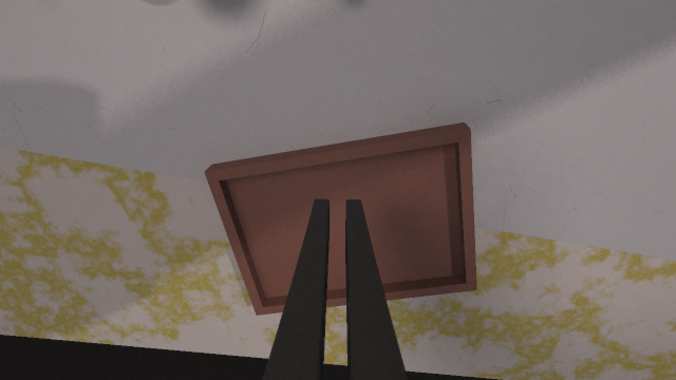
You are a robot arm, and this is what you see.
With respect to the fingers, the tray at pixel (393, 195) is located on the right.
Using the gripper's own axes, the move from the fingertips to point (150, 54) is 9.0cm to the left, 4.1cm up and 8.3cm forward.
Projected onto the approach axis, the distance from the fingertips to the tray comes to 7.3cm.
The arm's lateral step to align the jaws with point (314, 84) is 1.2cm to the left.
